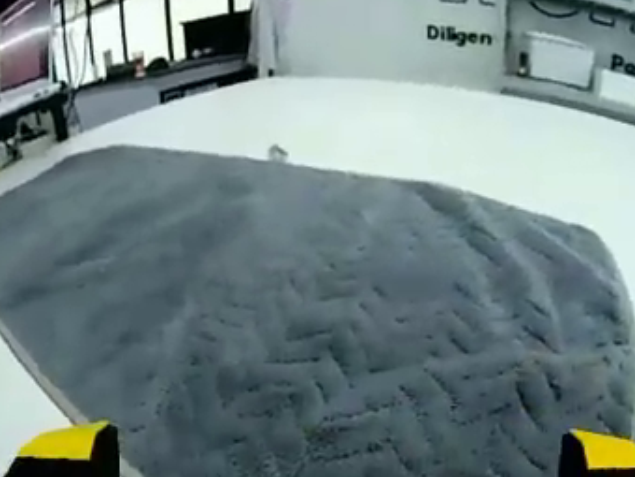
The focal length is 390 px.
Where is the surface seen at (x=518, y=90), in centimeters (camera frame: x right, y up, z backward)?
(122.9, 92.6, -209.1)

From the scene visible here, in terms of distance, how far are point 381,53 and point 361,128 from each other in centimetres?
231.0

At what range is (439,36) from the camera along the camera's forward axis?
2.353m

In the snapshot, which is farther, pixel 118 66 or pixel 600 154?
pixel 118 66

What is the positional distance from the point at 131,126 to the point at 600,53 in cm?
262.3

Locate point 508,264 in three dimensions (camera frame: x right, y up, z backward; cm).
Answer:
(13.0, -1.7, -24.5)

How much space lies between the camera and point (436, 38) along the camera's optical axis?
2.371 metres

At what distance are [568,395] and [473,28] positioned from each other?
106.68 inches

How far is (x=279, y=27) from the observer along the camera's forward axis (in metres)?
2.546

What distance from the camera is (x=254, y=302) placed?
0.226 metres

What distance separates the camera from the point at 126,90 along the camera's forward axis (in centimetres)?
225.1

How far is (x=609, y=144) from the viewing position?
1.872 feet

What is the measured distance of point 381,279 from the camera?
0.784ft

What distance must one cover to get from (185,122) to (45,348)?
604 mm

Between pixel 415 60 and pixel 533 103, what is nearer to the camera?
pixel 533 103

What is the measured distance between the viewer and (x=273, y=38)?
249.9 centimetres

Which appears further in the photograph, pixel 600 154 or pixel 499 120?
pixel 499 120

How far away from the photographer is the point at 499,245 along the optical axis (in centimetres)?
26.7

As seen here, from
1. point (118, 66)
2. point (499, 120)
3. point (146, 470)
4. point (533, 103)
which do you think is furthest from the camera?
point (118, 66)

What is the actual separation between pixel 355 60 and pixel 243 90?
1.879 metres

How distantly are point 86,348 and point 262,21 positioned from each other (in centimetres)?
273.3

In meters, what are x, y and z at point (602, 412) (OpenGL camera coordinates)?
(0.130, -0.079, -0.133)

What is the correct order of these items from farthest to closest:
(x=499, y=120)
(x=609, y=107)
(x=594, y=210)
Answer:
1. (x=609, y=107)
2. (x=499, y=120)
3. (x=594, y=210)
